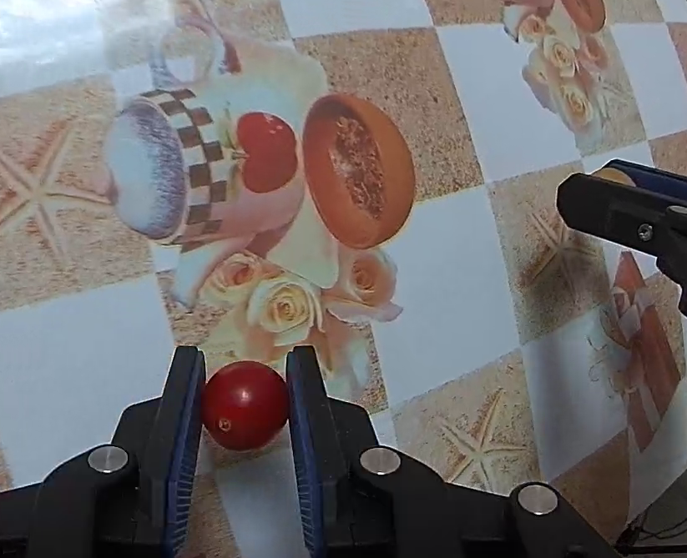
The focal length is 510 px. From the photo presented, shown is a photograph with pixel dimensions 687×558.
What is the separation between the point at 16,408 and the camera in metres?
0.13

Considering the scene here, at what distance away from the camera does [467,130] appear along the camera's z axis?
18.9 cm

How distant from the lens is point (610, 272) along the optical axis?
0.22 m

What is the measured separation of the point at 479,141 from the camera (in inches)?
7.51

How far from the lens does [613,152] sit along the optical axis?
0.22 metres

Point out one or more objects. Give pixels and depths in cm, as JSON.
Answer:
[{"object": "worktop", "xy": [73, 9], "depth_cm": 13.3}, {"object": "red cherry tomato", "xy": [244, 405], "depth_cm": 10.7}]

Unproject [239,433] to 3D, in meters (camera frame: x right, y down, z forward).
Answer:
(-0.021, 0.034, 0.108)

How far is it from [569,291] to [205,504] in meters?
0.17

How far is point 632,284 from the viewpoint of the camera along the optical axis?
0.741 ft

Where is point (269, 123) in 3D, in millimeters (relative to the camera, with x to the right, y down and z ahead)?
(-23, -50, 158)

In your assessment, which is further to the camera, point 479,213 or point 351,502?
point 479,213

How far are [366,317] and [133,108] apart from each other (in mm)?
101

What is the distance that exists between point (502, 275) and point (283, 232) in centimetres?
8.9

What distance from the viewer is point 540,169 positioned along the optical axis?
0.666 feet

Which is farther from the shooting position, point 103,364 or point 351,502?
point 103,364

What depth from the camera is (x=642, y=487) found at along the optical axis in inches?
9.24

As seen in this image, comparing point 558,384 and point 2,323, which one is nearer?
point 2,323

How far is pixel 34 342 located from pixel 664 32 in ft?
1.16
